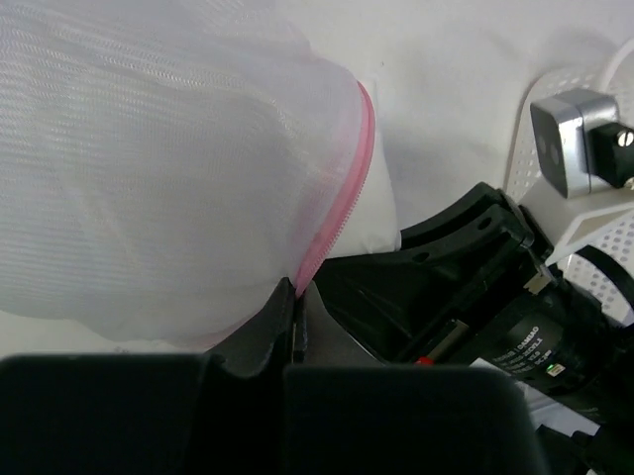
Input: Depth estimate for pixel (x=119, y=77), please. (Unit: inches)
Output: 8.6
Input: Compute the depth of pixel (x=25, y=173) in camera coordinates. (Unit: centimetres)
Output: 20.7
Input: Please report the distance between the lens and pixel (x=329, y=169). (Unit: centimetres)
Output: 21.4
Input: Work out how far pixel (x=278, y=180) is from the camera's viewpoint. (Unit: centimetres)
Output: 22.8
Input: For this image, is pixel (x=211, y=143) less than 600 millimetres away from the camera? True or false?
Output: true
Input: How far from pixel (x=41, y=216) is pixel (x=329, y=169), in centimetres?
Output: 16.2
